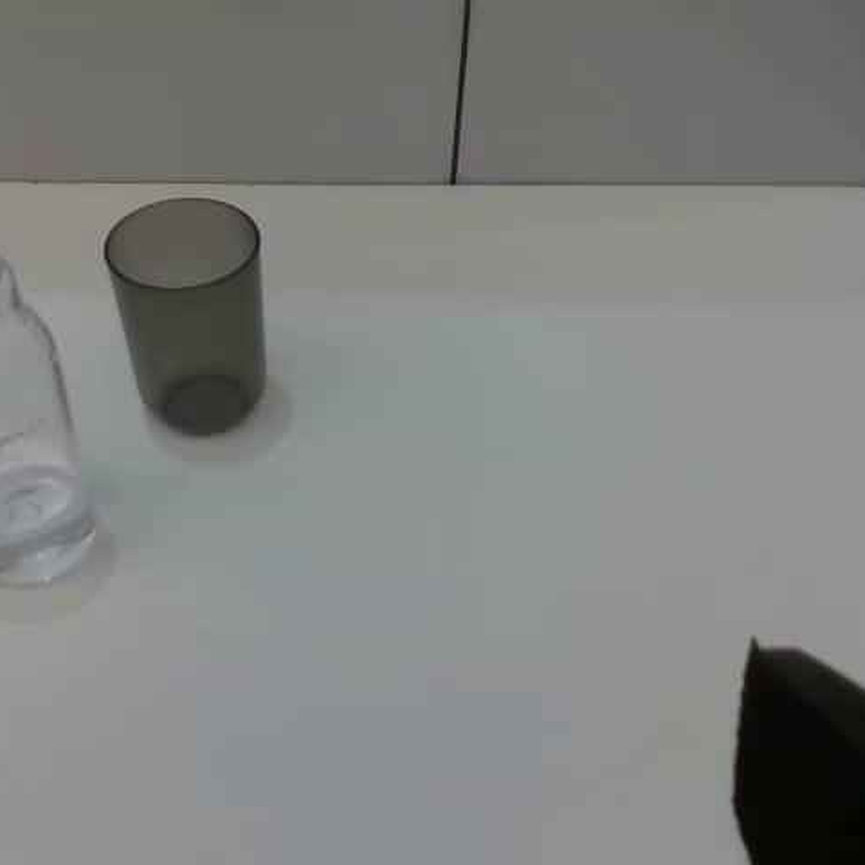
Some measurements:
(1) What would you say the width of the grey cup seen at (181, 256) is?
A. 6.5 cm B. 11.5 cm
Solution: A
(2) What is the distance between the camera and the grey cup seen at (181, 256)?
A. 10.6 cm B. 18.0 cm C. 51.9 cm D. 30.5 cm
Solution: C
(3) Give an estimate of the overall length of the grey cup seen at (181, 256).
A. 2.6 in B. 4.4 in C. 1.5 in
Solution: B
